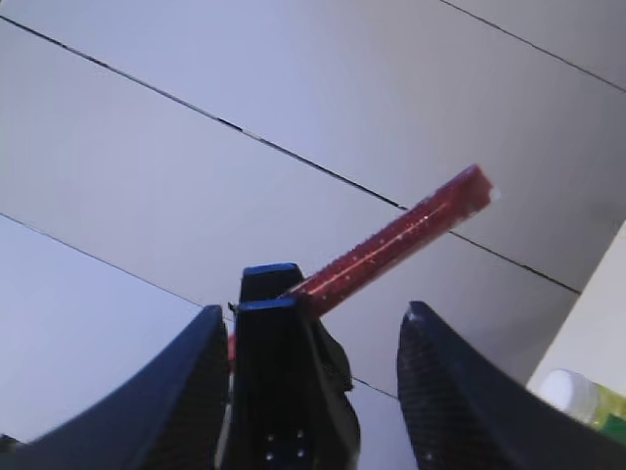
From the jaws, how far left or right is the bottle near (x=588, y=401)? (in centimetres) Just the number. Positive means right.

18.1

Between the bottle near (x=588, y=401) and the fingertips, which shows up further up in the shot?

the fingertips

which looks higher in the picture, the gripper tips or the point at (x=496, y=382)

the gripper tips

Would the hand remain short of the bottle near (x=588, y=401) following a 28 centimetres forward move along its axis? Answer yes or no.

no

